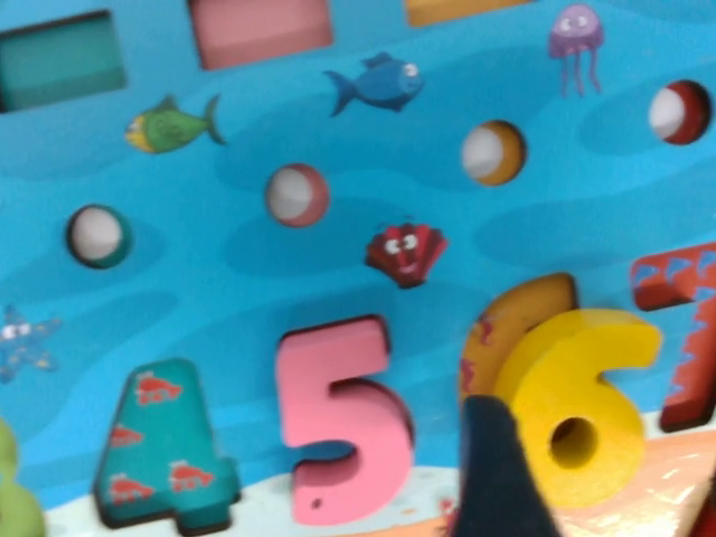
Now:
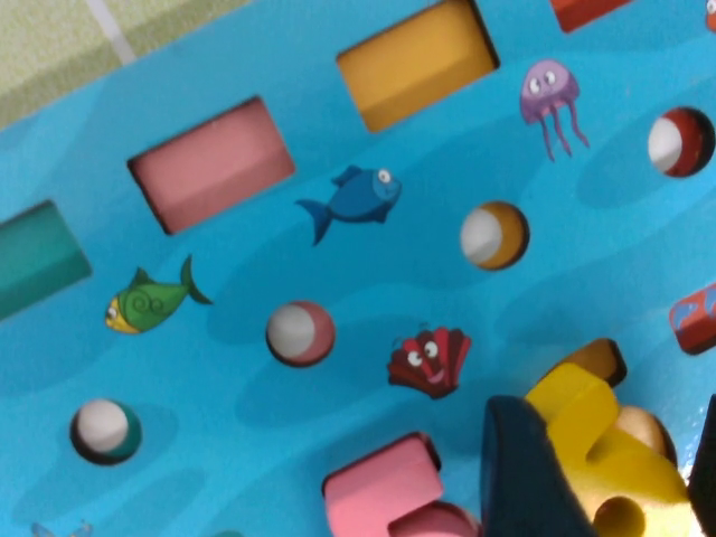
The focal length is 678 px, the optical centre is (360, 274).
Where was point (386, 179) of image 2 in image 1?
[411, 73]
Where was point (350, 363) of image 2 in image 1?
[335, 235]
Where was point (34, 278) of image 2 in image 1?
[72, 76]
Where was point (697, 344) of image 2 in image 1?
[651, 304]
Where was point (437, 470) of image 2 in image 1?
[387, 351]
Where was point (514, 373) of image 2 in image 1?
[478, 285]
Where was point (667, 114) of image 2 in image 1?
[674, 85]
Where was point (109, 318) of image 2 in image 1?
[129, 132]
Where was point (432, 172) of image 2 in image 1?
[453, 78]
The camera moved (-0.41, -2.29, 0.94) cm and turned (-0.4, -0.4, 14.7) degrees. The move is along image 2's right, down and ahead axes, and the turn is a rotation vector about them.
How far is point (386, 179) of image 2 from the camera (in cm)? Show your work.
Match in image 1: (411, 73)
Lens distortion: small
Corrected for the turn = (411, 73) rotated by (0.4, 0.4, -14.7) degrees = (362, 61)
Shift in y = 61 - 179 = -118 px
Pixels from centre = 61 - 274 = -213 px
Depth = (focal length * move down - pixels from centre * move ahead) / shift = (678 * (-2.29) - (-213) * 0.94) / (-118) = (-1552.62 - (-200.22)) / (-118) = -1352.4 / (-118) = 11.5 cm
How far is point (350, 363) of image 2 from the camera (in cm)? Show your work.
Match in image 1: (335, 235)
Lens distortion: small
Corrected for the turn = (335, 235) rotated by (0.4, 0.4, -14.7) degrees = (330, 237)
Shift in y = 237 - 363 = -126 px
Pixels from centre = 237 - 274 = -37 px
Depth = (focal length * move down - pixels from centre * move ahead) / shift = (678 * (-2.29) - (-37) * 0.94) / (-126) = (-1552.62 - (-34.78)) / (-126) = -1517.84 / (-126) = 12.0 cm
